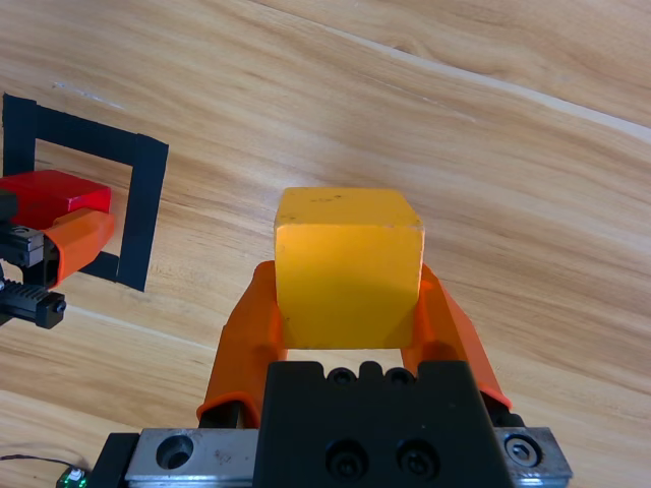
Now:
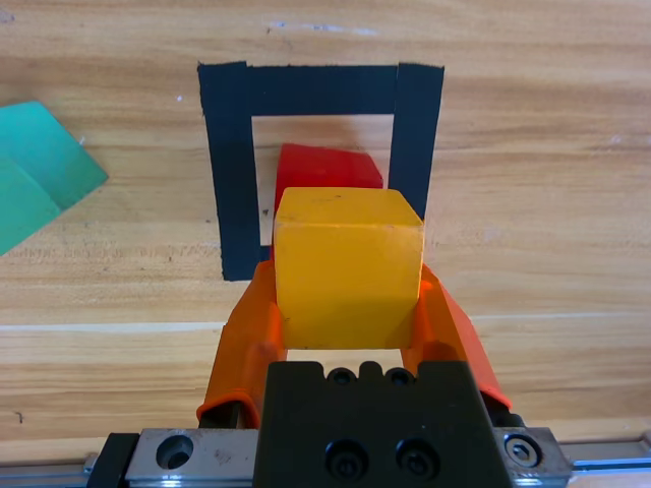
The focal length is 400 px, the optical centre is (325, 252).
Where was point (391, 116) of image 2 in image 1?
[131, 167]
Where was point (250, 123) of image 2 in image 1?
[34, 142]
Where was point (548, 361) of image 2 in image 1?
hidden
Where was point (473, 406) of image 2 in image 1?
on the gripper
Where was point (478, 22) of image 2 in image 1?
[192, 123]
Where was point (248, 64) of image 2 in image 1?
[37, 103]
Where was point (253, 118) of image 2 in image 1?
[37, 139]
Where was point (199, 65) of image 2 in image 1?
[4, 94]
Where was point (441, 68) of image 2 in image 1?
[167, 145]
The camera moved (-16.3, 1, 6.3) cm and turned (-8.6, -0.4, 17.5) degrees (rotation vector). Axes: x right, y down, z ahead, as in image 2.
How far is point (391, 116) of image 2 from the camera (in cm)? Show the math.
In image 1: (131, 167)
Lens distortion: small
With the camera's turn undone = (131, 167) rotated by (8.6, 0.4, -17.5) degrees = (102, 168)
Parallax in x = 102 - 391 = -289 px
Pixels from centre = 102 - 325 = -223 px
Depth = (focal length * move right - pixels from centre * move ahead) / parallax = (400 * (-16.3) - (-223) * 6.3) / (-289) = (-6520 - (-1404.9)) / (-289) = -5115.1 / (-289) = 17.7 cm
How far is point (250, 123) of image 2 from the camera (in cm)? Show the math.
In image 1: (34, 142)
Lens distortion: small
With the camera's turn undone = (34, 142) rotated by (8.6, 0.4, -17.5) degrees = (-2, 174)
Parallax in x = -2 - 250 = -252 px
Pixels from centre = -2 - 325 = -327 px
Depth = (focal length * move right - pixels from centre * move ahead) / parallax = (400 * (-16.3) - (-327) * 6.3) / (-252) = (-6520 - (-2060.1)) / (-252) = -4459.9 / (-252) = 17.7 cm
